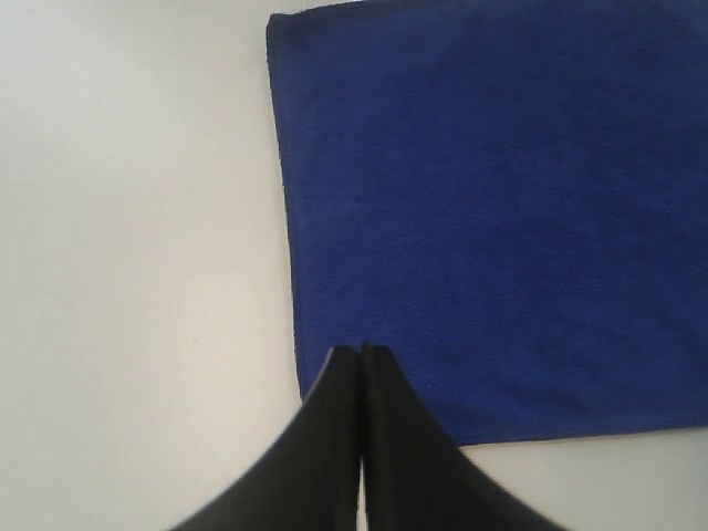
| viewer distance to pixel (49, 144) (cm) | 38.5 |
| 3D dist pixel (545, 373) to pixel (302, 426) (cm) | 26.3 |
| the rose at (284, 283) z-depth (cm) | Not in the image. |
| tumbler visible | False. |
